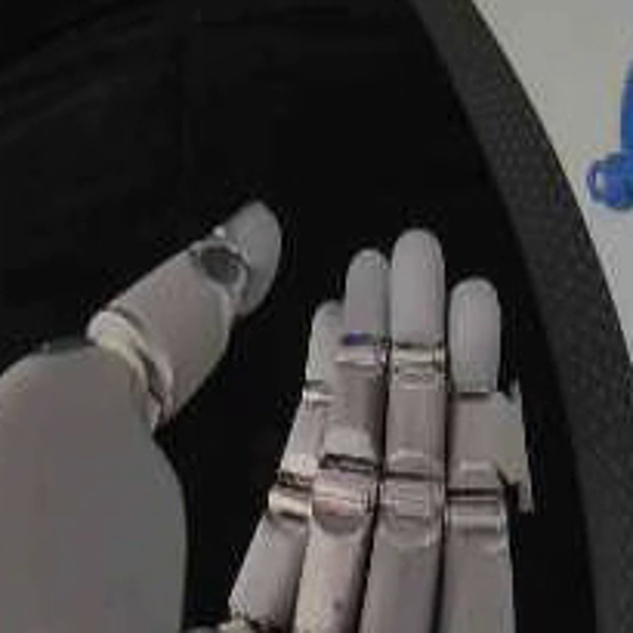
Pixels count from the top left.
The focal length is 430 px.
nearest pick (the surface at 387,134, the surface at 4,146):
surface at 387,134
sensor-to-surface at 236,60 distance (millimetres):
884
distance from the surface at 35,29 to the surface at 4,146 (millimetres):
424
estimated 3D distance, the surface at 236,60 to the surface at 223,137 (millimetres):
192
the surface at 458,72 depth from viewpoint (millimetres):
401
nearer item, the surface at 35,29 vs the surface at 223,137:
surface at 223,137
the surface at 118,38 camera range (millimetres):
982
